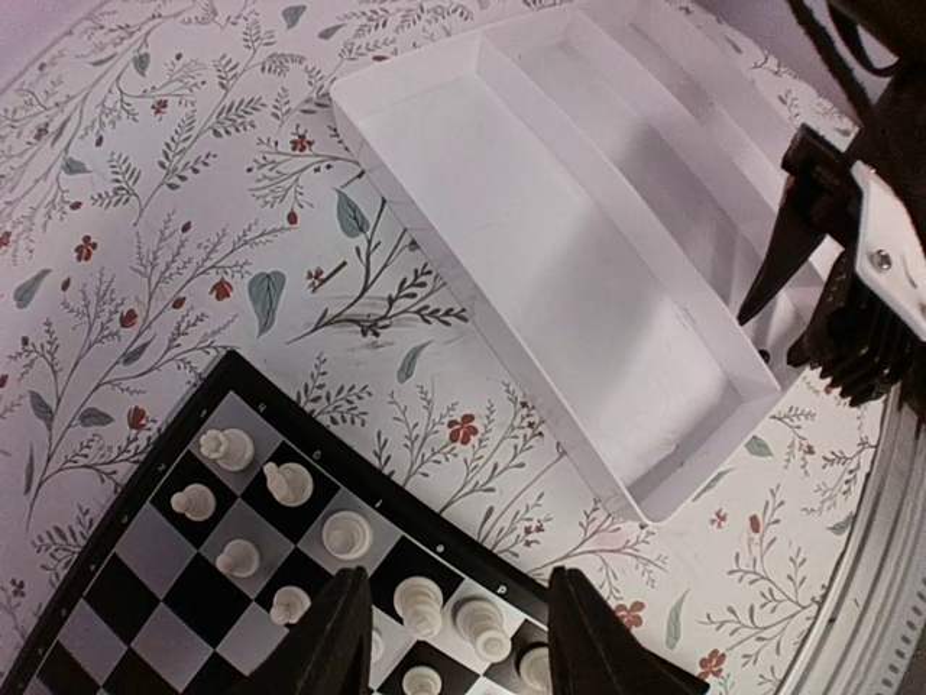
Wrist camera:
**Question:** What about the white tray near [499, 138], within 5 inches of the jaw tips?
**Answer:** No

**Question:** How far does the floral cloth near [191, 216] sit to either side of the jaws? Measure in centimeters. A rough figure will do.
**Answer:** Left: 15 centimeters

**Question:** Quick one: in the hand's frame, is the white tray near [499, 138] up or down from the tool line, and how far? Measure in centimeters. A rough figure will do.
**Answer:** Up: 8 centimeters

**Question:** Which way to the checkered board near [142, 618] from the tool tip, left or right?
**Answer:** Left

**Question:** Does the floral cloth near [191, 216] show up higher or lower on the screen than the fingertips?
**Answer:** Higher

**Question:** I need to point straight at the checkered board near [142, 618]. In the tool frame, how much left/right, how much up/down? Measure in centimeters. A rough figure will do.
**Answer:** Left: 14 centimeters, down: 9 centimeters

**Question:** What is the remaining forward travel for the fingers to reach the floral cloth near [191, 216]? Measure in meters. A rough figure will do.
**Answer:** 0.18 meters

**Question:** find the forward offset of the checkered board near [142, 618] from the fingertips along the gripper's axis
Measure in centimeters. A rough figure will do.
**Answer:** 3 centimeters

